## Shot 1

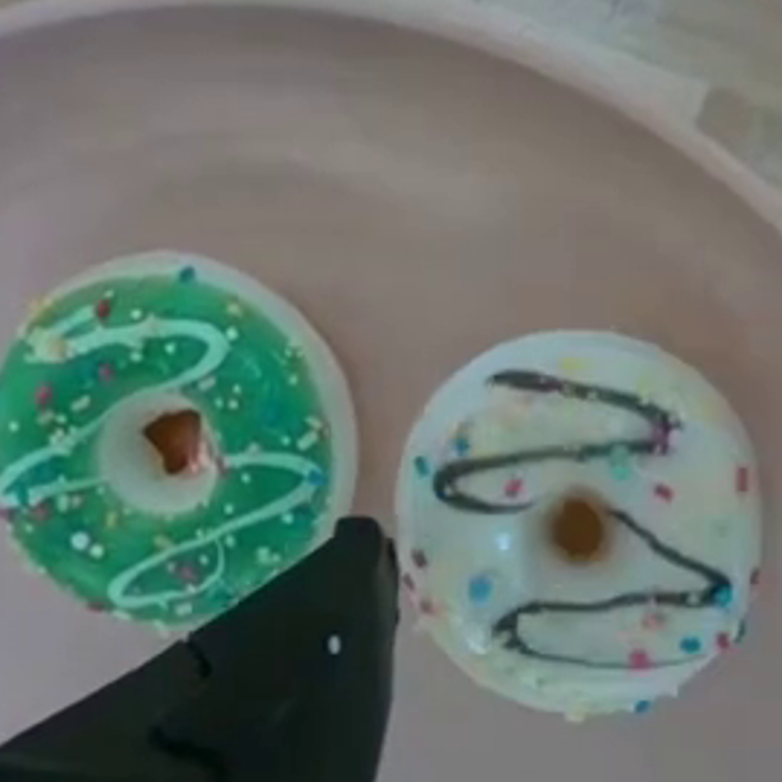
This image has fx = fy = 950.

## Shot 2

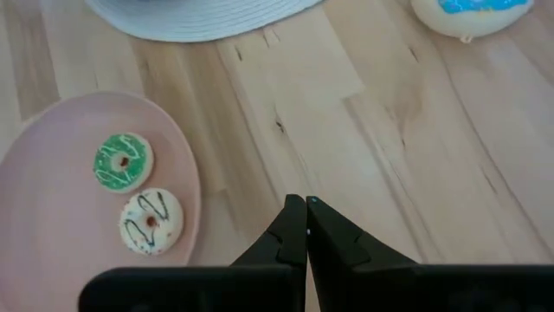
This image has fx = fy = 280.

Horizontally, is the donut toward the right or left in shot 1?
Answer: right
